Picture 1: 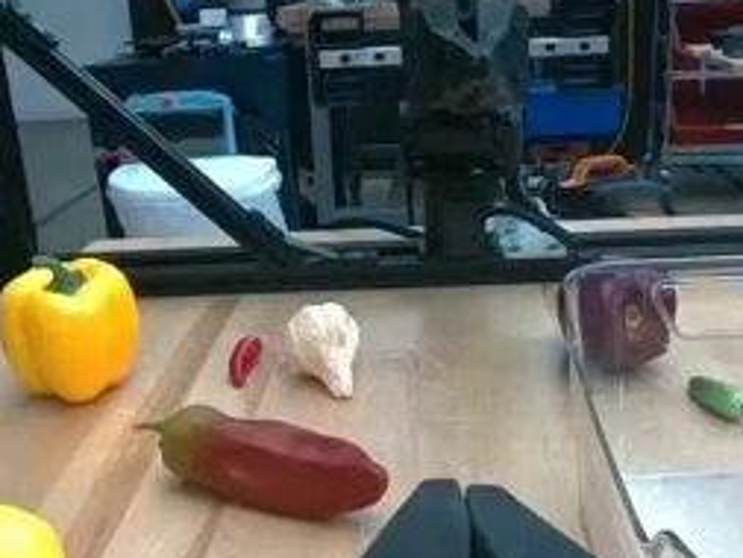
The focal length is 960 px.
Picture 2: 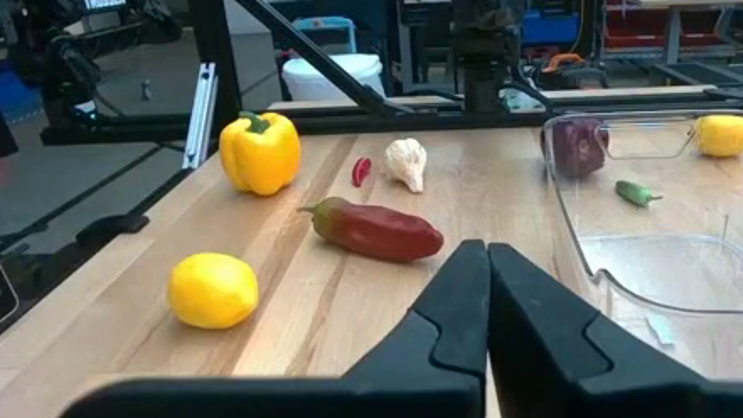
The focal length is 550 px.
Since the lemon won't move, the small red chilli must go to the left in the image to meet it.
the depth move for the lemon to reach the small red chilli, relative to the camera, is farther
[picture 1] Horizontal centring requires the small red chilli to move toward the right.
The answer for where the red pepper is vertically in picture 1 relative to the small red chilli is down.
